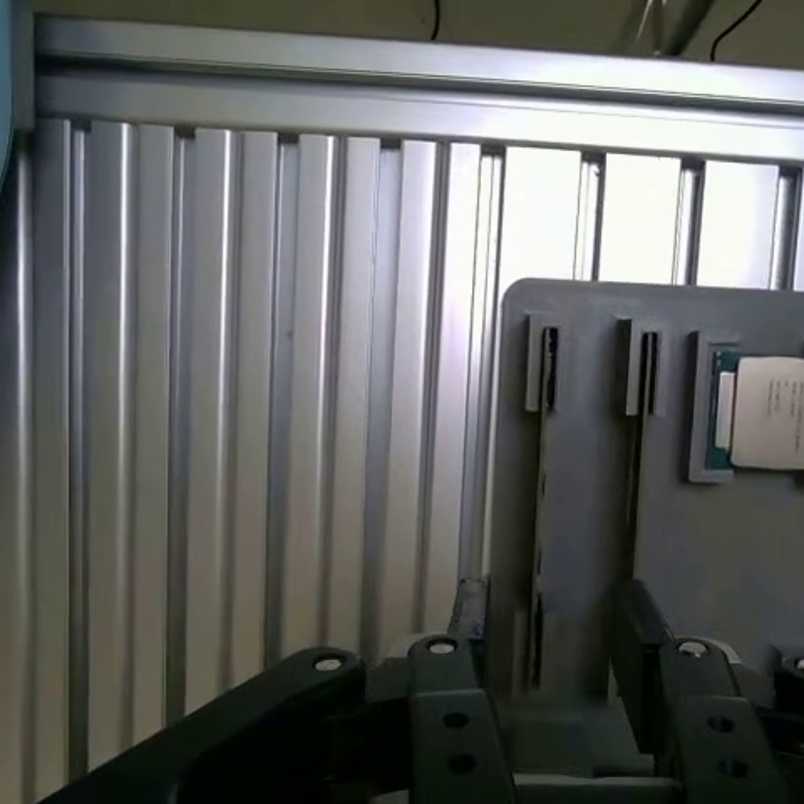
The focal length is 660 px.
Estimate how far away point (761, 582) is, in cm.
26.6
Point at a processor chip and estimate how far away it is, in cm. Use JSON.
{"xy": [784, 414], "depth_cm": 24.8}
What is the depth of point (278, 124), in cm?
25.3
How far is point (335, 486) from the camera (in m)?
0.26
